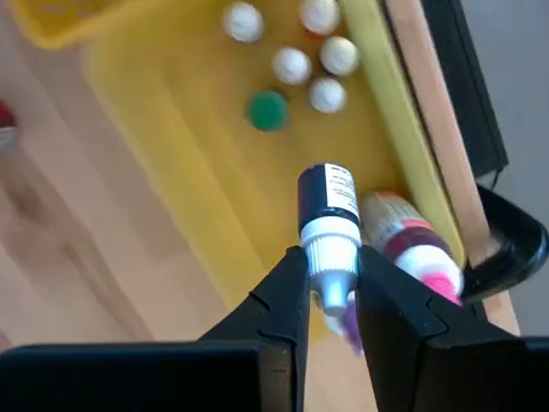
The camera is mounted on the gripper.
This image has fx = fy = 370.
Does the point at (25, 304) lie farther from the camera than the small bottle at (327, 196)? yes
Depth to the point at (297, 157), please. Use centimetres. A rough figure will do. 24 centimetres
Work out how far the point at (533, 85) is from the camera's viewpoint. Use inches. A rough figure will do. 39 inches
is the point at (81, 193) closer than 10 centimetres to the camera no
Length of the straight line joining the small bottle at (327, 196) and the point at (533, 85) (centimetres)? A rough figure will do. 118 centimetres
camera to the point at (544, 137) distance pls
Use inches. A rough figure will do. 40 inches
